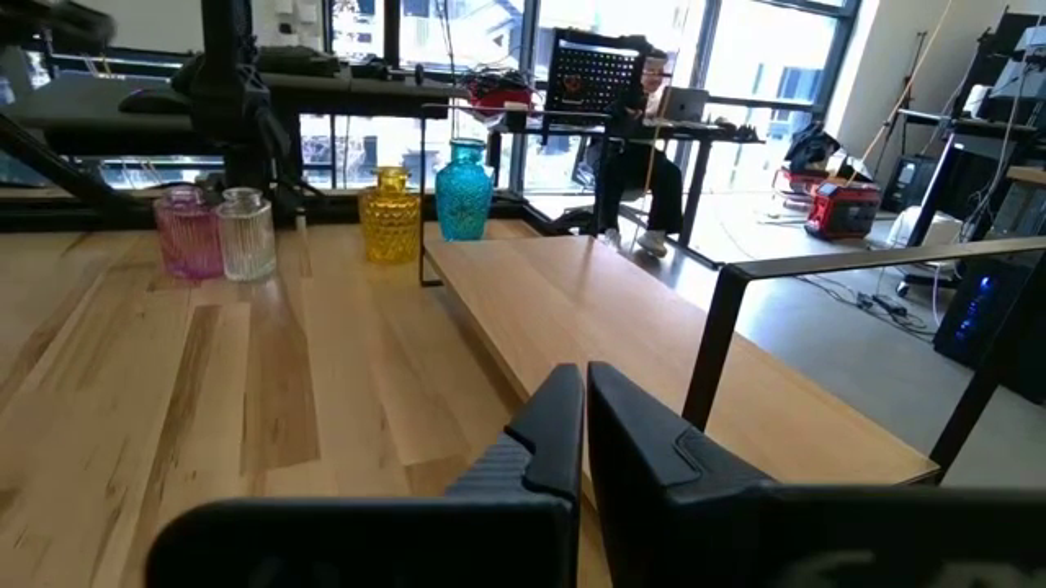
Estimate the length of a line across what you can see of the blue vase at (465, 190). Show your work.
True size ≈ 6.6 cm
Edge pixels: (437, 190), (491, 190)
Size in pixels = 491 − 437 = 54 px
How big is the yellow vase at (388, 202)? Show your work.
True size ≈ 11.5 cm
Edge pixels: (388, 167), (388, 263)
Size in pixels = 263 − 167 = 96 px
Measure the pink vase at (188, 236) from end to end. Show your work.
True size ≈ 8.7 cm
Edge pixels: (180, 187), (196, 277)
Size in pixels = √((196 − 180)² + (277 − 187)²) = 91 px
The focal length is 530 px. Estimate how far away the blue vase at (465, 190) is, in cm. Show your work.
Depth = focal length × true size ÷ size in pixels = 530 × 6.6 ÷ 54 = 64.8 cm
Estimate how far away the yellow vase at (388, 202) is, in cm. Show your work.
Depth = focal length × true size ÷ size in pixels = 530 × 11.5 ÷ 96 = 63.5 cm
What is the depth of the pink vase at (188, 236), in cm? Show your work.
Depth = focal length × true size ÷ size in pixels = 530 × 8.7 ÷ 91 = 50.7 cm
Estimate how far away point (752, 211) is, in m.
4.371
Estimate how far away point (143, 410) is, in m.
0.338
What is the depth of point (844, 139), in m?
4.486
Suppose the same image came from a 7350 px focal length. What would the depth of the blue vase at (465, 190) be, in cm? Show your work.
Depth = focal length × true size ÷ size in pixels = 7350 × 6.6 ÷ 54 = 898.3 cm
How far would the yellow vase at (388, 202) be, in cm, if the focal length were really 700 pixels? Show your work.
Depth = focal length × true size ÷ size in pixels = 700 × 11.5 ÷ 96 = 83.9 cm
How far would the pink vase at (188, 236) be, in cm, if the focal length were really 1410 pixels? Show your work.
Depth = focal length × true size ÷ size in pixels = 1410 × 8.7 ÷ 91 = 134.8 cm
